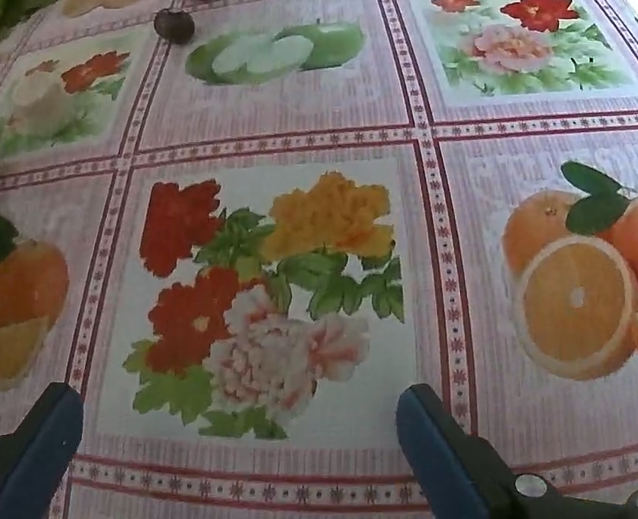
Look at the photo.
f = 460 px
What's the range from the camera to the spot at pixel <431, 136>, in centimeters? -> 16.5 centimeters
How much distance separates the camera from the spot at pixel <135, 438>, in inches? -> 4.9 inches
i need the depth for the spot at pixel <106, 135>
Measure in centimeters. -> 18.8 centimeters
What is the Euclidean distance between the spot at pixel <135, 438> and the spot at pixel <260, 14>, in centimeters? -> 21.0 centimeters
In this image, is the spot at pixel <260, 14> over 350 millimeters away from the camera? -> No
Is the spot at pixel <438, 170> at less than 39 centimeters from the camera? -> Yes
